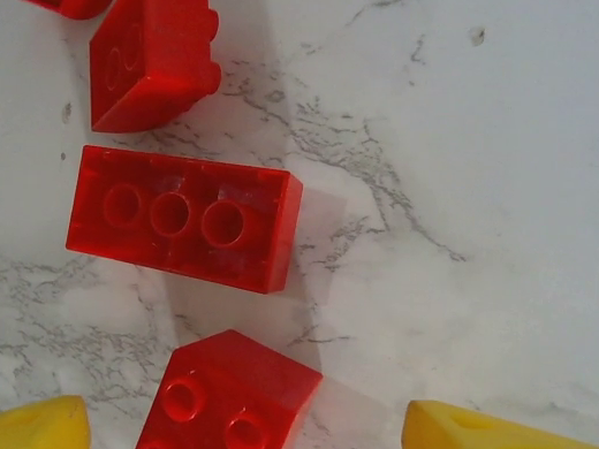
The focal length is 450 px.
<question>If a horizontal line sweeps up the photo from its bottom edge, which would it touch first, the square red lego at (222, 423) or the long red lego at (181, 217)?</question>
<answer>the square red lego</answer>
<question>Turn the image a quarter turn counterclockwise. Which of the long red lego at (181, 217) or the square red lego at (222, 423) would then be further left?</question>
<answer>the long red lego</answer>
